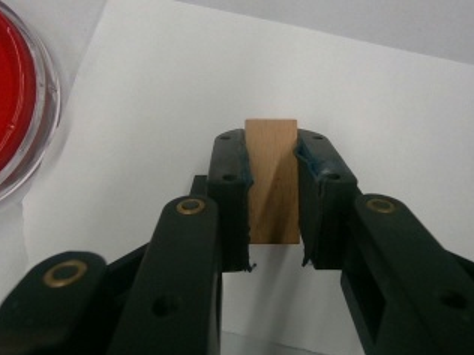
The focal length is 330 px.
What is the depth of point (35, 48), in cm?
10.9
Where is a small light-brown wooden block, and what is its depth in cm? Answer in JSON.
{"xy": [270, 134], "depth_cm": 10.1}
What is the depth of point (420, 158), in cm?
11.3
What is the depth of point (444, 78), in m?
0.117
